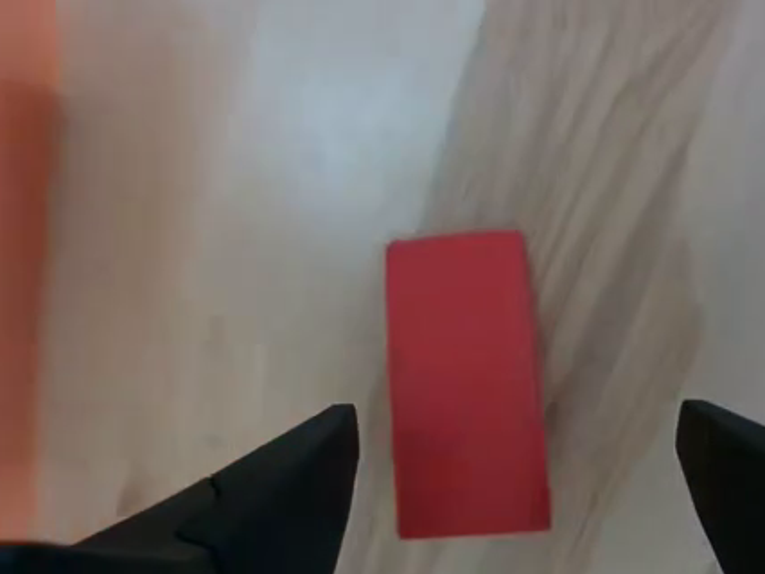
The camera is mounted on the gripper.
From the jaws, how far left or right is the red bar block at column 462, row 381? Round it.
Left: 1 cm

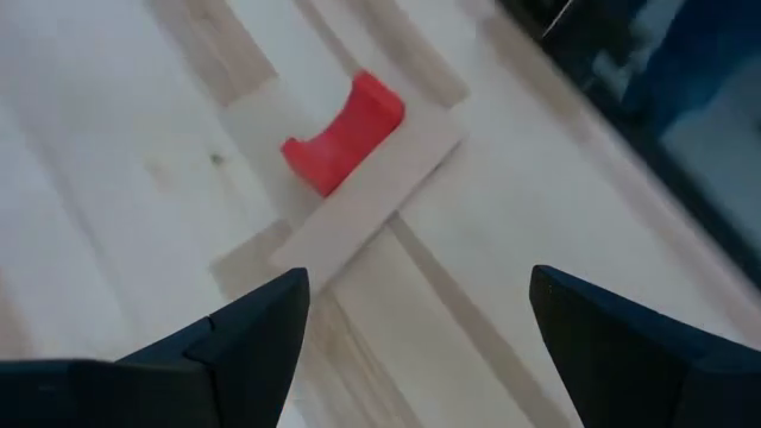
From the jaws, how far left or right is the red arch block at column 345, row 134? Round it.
Left: 3 cm

